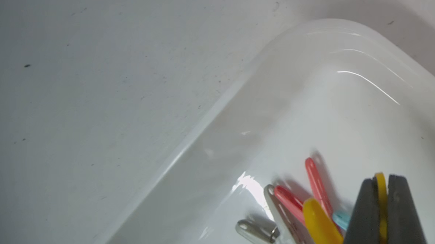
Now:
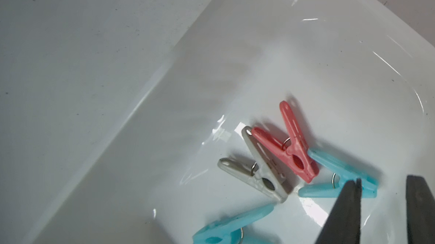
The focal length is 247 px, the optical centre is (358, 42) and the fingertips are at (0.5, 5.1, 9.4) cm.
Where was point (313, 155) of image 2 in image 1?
[338, 220]
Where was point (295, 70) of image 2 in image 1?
[321, 124]
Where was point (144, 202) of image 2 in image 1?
out of view
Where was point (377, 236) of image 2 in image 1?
out of view
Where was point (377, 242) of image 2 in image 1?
out of view
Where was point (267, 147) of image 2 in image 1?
[288, 209]
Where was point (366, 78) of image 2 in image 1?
[395, 135]
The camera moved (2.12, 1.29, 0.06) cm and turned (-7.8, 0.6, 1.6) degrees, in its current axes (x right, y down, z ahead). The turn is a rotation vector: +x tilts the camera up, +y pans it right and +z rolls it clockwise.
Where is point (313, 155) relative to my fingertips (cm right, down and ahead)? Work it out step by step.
Match in image 1: (338, 220)
Lens distortion: small
With the camera's turn undone = (338, 220) rotated by (7.8, -0.6, -1.6) degrees = (341, 174)
Parallax in x = 341 - 313 = 28 px
Pixels from centre = 341 - 358 = -17 px
Depth = (focal length * move right - pixels from centre * move ahead) / parallax = (247 * 2.12 - (-17) * 0.06) / 28 = (523.64 - (-1.02)) / 28 = 524.66 / 28 = 18.7 cm
Right of the camera ≈ -3.5 cm
Down from the camera ≈ 8.1 cm
From the fingertips = (right, down, depth) - fingertips = (-3.5, 8.1, 18.7) - (0.5, 5.1, 9.4) = (-4.0, 3.0, 9.3) cm
Is that point where the fingertips would close? no
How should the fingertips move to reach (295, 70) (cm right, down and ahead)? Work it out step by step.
Match in image 1: (321, 124)
Lens distortion: small
With the camera's turn undone = (321, 124) rotated by (7.8, -0.6, -1.6) degrees = (321, 89)
Parallax in x = 321 - 295 = 26 px
Pixels from centre = 321 - 358 = -37 px
Depth = (focal length * move right - pixels from centre * move ahead) / parallax = (247 * 2.12 - (-37) * 0.06) / 26 = (523.64 - (-2.22)) / 26 = 525.86 / 26 = 20.2 cm
Right of the camera = (x - centre x) * depth / focal length = (295 - 358) * 20.2 / 247 = -5.2 cm
Down from the camera = (y - centre y) * depth / focal length = (70 - 42) * 20.2 / 247 = 2.3 cm
From the fingertips = (right, down, depth) - fingertips = (-5.2, 2.3, 20.2) - (0.5, 5.1, 9.4) = (-5.7, -2.8, 10.8) cm
Is that point where the fingertips would close? no
